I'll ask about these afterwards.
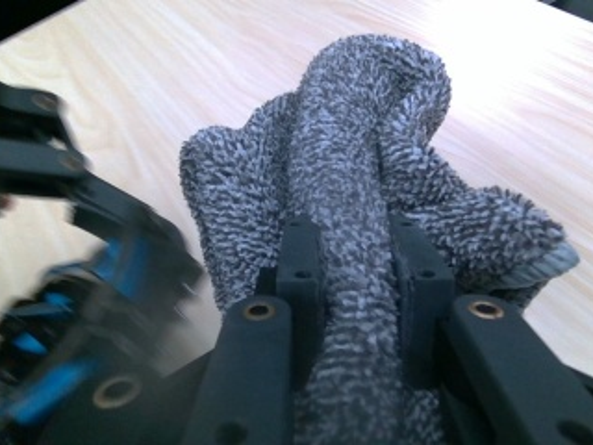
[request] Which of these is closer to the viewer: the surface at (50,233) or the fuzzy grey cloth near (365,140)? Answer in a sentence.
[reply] That would be the fuzzy grey cloth near (365,140).
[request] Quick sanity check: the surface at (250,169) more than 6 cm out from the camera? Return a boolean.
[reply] True
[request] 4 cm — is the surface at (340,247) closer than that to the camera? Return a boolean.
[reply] False
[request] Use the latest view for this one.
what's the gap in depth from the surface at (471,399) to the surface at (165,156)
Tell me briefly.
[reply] Something like 24.8 cm.
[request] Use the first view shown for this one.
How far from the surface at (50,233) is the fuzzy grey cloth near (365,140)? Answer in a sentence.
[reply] I get 26.7 cm.
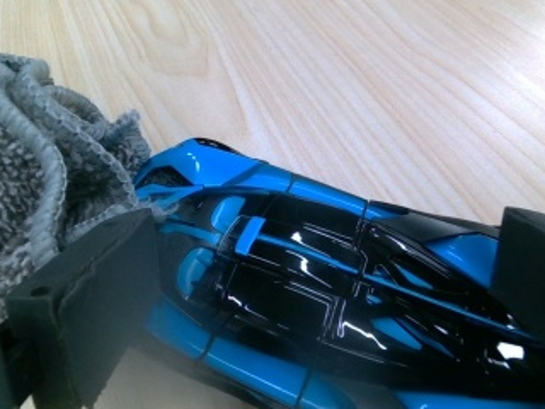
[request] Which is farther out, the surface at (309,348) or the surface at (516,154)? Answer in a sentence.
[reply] I'd go with the surface at (516,154).
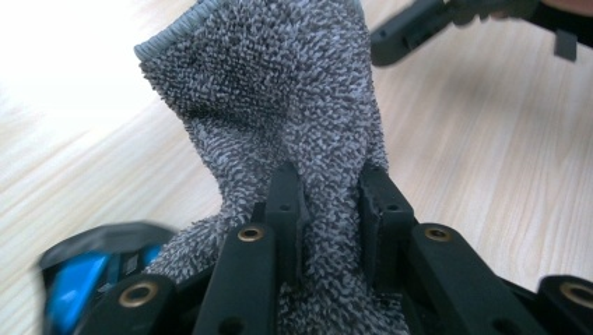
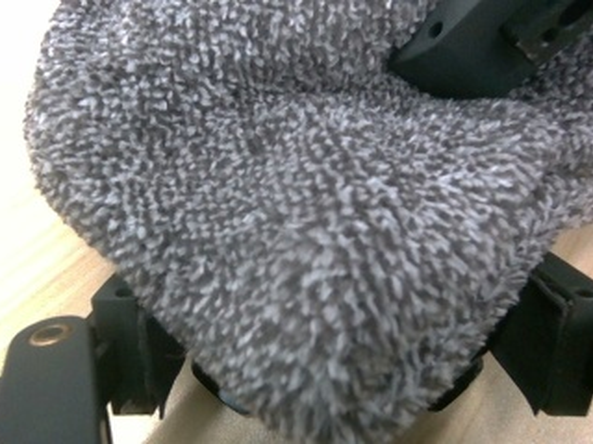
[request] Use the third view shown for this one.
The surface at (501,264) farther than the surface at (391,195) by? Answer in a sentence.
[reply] It's 11.9 cm deeper.
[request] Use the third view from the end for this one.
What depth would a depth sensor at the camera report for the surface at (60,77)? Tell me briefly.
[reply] Around 19.1 cm.
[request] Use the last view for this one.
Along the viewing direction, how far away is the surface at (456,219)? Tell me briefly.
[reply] 5.4 cm.
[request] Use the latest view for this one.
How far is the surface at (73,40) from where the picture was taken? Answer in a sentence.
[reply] It's 7.2 cm away.
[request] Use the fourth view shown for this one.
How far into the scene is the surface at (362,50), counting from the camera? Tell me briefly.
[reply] 7.2 cm.
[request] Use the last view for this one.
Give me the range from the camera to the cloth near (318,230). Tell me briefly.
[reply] 5.4 cm or so.
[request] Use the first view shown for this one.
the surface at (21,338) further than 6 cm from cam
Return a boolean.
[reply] True
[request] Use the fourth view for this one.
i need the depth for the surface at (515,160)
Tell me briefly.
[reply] Roughly 6.1 cm.
